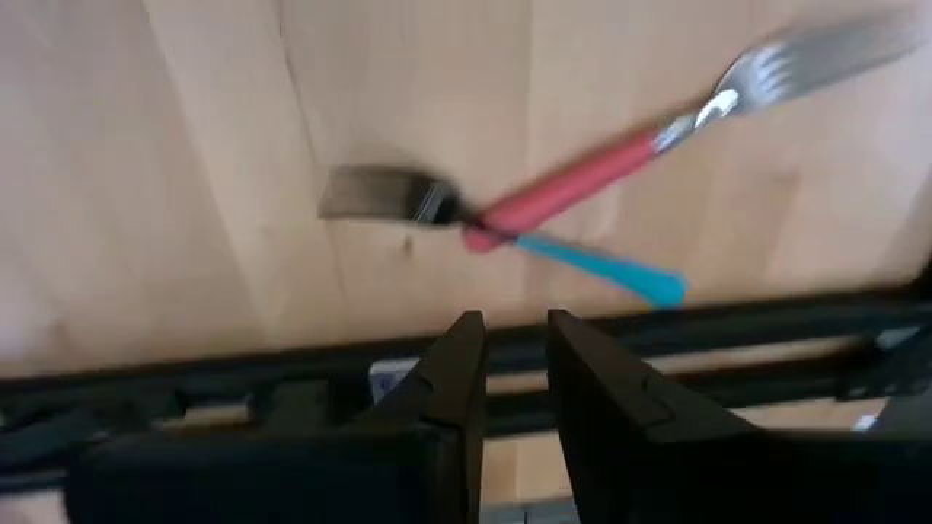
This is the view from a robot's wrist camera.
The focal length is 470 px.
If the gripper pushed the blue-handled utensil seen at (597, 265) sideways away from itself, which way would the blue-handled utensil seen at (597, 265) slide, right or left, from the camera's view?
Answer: right
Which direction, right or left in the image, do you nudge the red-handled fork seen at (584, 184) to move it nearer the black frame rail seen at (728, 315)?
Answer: right
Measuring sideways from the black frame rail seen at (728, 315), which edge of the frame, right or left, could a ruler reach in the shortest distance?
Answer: right
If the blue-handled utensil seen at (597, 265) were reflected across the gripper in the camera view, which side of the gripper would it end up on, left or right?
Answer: left
